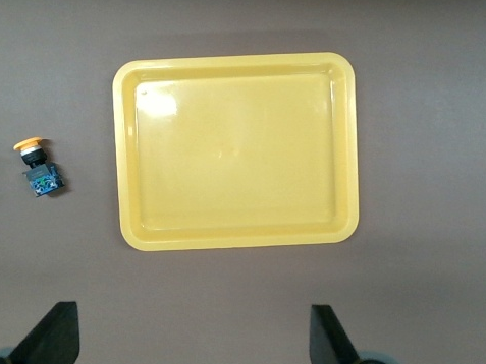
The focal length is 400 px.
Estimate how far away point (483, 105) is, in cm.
57.1
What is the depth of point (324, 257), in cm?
58.1
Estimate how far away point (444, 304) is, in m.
0.584
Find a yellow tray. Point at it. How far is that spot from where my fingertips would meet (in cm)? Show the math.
Where the fingertips would meet: at (198, 312), depth ≈ 16.4 cm
Yellow tray: at (232, 153), depth ≈ 57.5 cm
Forward = object depth − fingertip depth = 57.5 − 16.4 = 41.1 cm
Right of the fingertips ≈ 2.3 cm
Down from the fingertips ≈ -8.4 cm
Distance = √(forward² + right² + down²) = √(41.1² + 2.3² + (-8.4)²) = 42.0 cm
